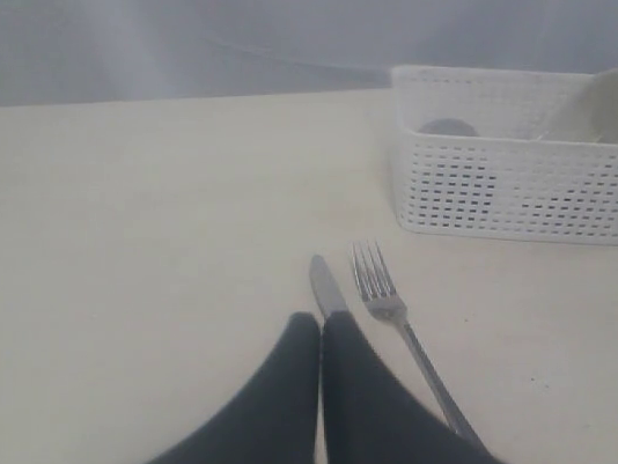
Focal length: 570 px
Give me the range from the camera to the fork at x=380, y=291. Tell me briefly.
The estimated depth of the fork at x=380, y=291 from the camera is 40.1 cm.

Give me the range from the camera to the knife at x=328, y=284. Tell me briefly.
The estimated depth of the knife at x=328, y=284 from the camera is 40.3 cm.

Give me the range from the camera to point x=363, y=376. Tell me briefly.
The estimated depth of point x=363, y=376 from the camera is 9.0 cm.

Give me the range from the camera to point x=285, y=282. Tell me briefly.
The estimated depth of point x=285, y=282 from the camera is 40.8 cm.

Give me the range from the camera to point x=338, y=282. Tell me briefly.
The estimated depth of point x=338, y=282 from the camera is 40.9 cm.

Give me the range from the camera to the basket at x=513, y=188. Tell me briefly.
The estimated depth of the basket at x=513, y=188 from the camera is 42.0 cm.

